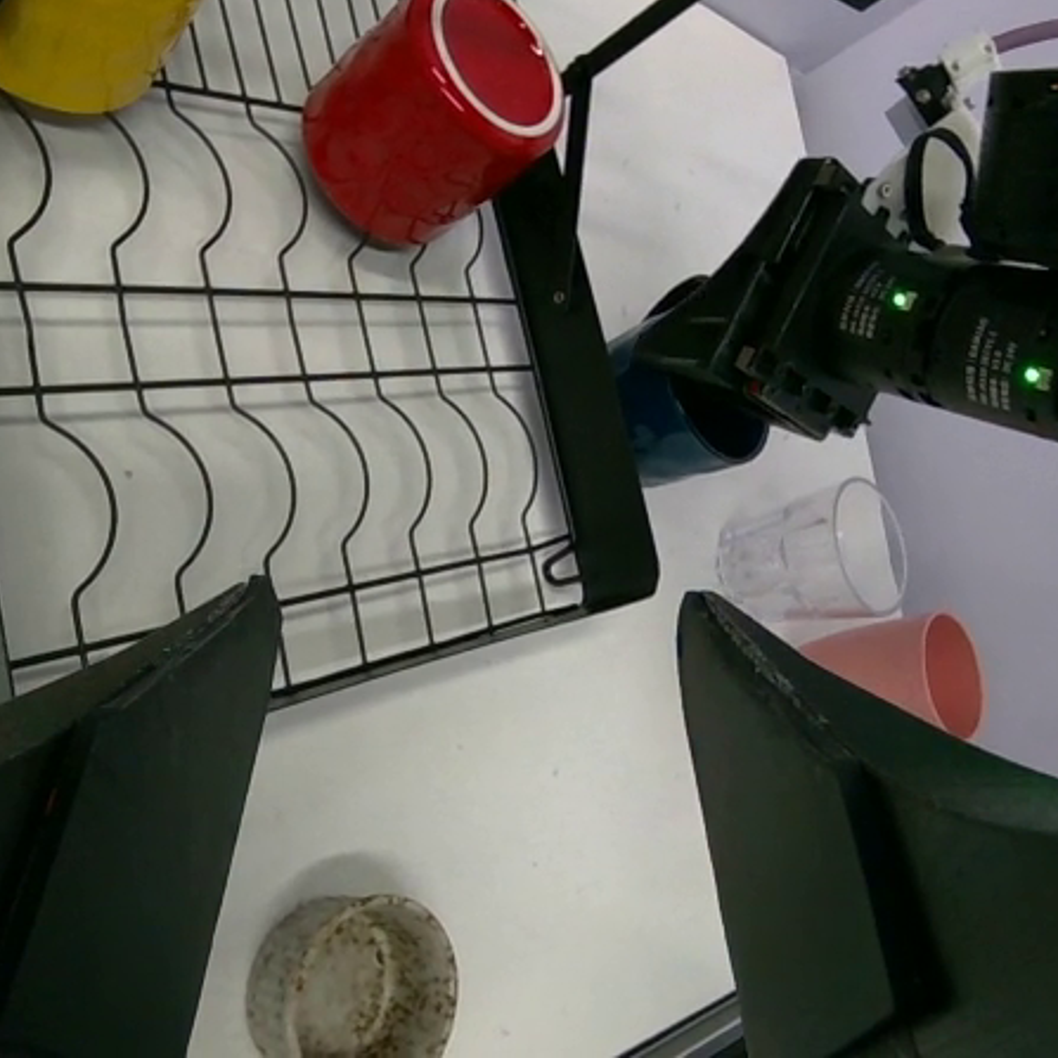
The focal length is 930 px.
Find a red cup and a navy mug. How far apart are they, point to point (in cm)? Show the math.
Red cup: at (446, 100), depth ≈ 35.8 cm
Navy mug: at (687, 431), depth ≈ 45.7 cm
Gap across the image ≈ 16.5 cm
Depth gap = 45.7 - 35.8 = 9.9 cm
Straight-line distance = √(gap across the image² + depth gap²) = √(16.5² + 9.9²) = 19.2 cm
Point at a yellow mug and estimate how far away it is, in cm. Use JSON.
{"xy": [72, 10], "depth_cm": 29.2}
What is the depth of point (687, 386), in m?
0.475
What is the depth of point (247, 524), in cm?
37.6
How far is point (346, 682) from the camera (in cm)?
36.2
